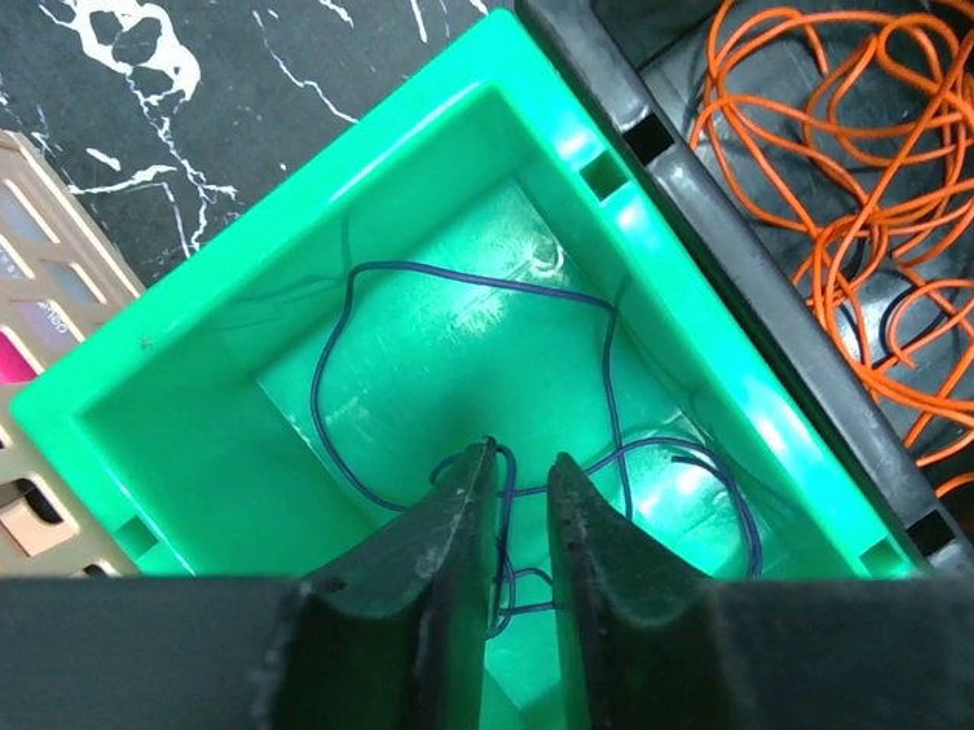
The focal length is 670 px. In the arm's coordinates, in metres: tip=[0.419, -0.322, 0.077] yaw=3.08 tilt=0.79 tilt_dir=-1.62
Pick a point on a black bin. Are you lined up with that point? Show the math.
Black bin: at (750, 295)
Where the gripper would land if lowered straight down: (522, 420)
Error right in the image ≈ 0.042 m
Error up in the image ≈ 0.035 m
Image right, in the arm's axes = (cos(yaw), sin(yaw)) = (cos(3.08), sin(3.08)) = (-0.998, 0.062)
Image up, in the arm's axes = (-sin(yaw), cos(yaw)) = (-0.062, -0.998)
Move = error right × image right + error up × image up = 0.042 × (-0.998, 0.062) + 0.035 × (-0.062, -0.998) = (-0.044, -0.032) m
Target = tip + move = (0.419, -0.322) + (-0.044, -0.032) = (0.375, -0.354) m
Length of the move = √((-0.044)² + (-0.032)²) = 0.054 m
Lined up (within 0.02 m)? 0.054 ≥ 0.02, so no
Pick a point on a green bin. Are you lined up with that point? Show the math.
Green bin: at (150, 434)
Where the gripper would land if lowered straight down: (522, 420)
Error right in the image ≈ -0.078 m
Error up in the image ≈ 0.006 m (measured parallel to the ground, though from here the point appears below the landing spot)
Image right, in the arm's axes = (cos(yaw), sin(yaw)) = (cos(3.08), sin(3.08)) = (-0.998, 0.062)
Image up, in the arm's axes = (-sin(yaw), cos(yaw)) = (-0.062, -0.998)
Move = error right × image right + error up × image up = -0.078 × (-0.998, 0.062) + 0.006 × (-0.062, -0.998) = (0.077, -0.011) m
Target = tip + move = (0.419, -0.322) + (0.077, -0.011) = (0.496, -0.333) m
Length of the move = √(0.077² + (-0.011)²) = 0.078 m
Lined up (within 0.02 m)? 0.078 ≥ 0.02, so no
